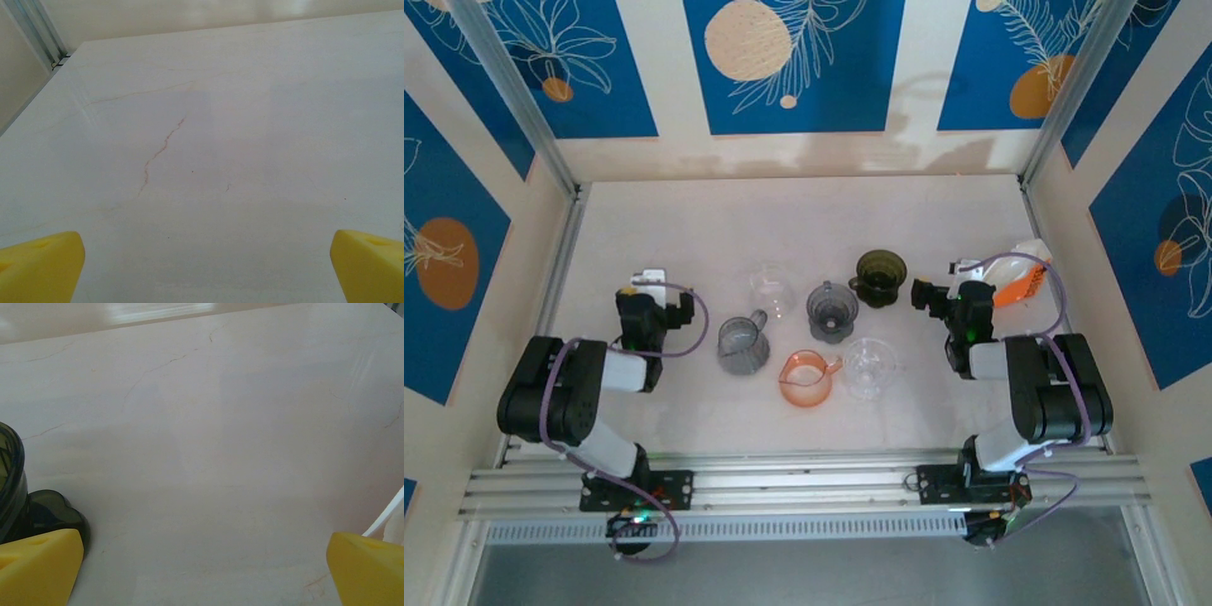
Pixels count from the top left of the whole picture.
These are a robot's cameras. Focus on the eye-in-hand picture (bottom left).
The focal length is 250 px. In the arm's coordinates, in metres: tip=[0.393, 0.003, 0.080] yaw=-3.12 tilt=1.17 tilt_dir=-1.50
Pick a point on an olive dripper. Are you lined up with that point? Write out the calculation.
Olive dripper: pixel (11, 492)
Where the gripper would land if it went straight down: (216, 585)
Error right in the image ~ -0.080 m
Error up in the image ~ 0.019 m
Image right, in the arm's axes = (cos(yaw), sin(yaw)) = (cos(-3.12), sin(-3.12)) = (-1.000, -0.022)
Image up, in the arm's axes = (-sin(yaw), cos(yaw)) = (0.022, -1.000)
Move = error right * image right + error up * image up = -0.080 * (-1.000, -0.022) + 0.019 * (0.022, -1.000) = (0.080, -0.017) m
Goal = tip + move = (0.393, 0.003) + (0.080, -0.017) = (0.473, -0.014) m
Length of the move = sqrt(0.080**2 + (-0.017)**2) = 0.082 m
Lined up (within 0.02 m)? 0.082 >= 0.02, so no
